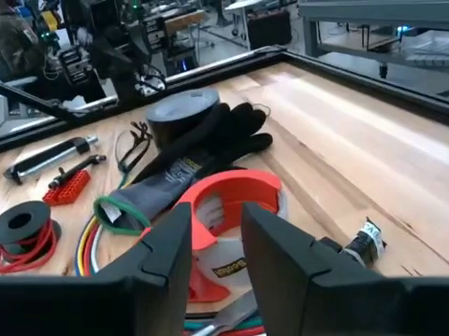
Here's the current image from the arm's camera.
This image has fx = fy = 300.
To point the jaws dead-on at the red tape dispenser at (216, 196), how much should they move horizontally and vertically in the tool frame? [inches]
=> right: 0.6; down: 2.6
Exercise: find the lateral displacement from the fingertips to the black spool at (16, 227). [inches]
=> left: 8.1
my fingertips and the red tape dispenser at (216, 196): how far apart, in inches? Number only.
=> 6.5
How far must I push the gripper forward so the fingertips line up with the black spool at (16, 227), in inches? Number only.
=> 7.9
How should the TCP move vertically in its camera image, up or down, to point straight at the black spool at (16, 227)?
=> down
